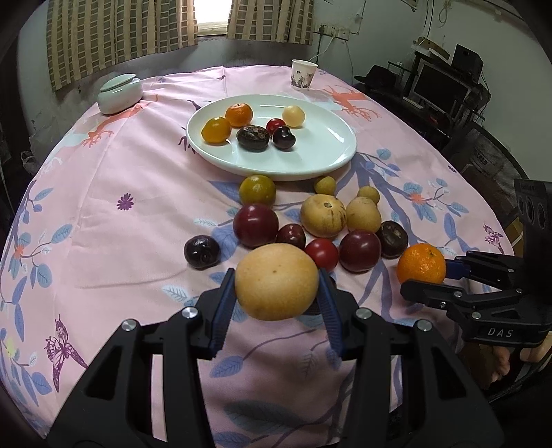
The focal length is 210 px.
If the orange @ <422, 262> were mistakenly moved to exactly where the dark cherry @ <202, 251> is, would it shift to the left or right?
left
If the orange @ <422, 262> stays put and the pale round fruit @ <276, 277> is nudged so they touch, which way is the pale round fruit @ <276, 277> nudged, left or right, as the camera sees it?
right
